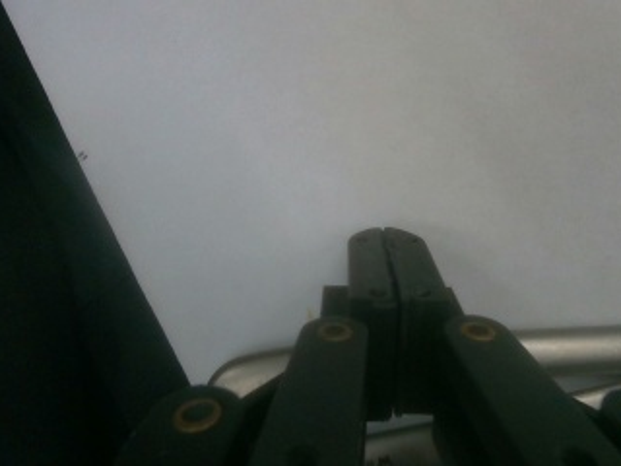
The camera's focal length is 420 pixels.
Find which of the point at (96, 292) and the point at (371, 445) lies farther from the camera. The point at (96, 292).
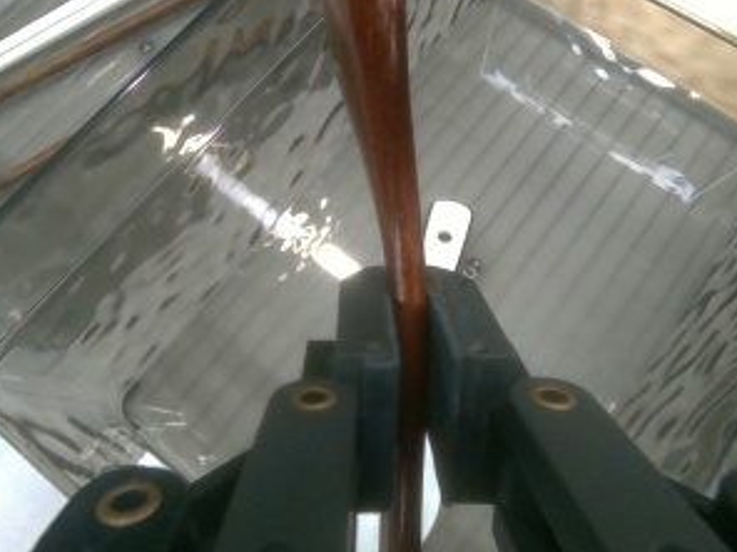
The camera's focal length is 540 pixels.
Find which of the point at (693, 247) and the point at (125, 170) lies farther from the camera. The point at (693, 247).
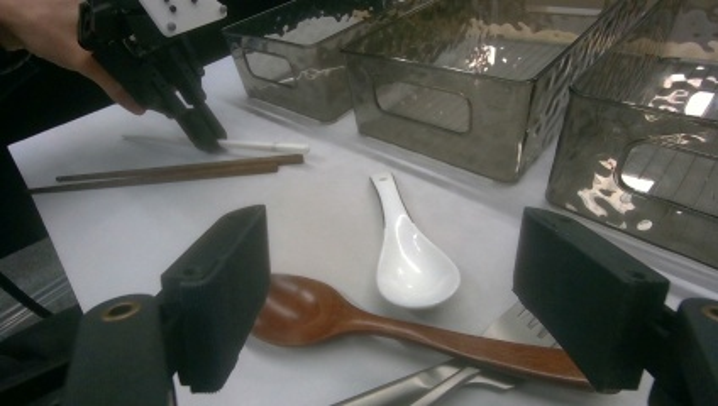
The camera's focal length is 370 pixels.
Find which of the point at (690, 351) and the point at (403, 53) lies farther from the camera. The point at (403, 53).
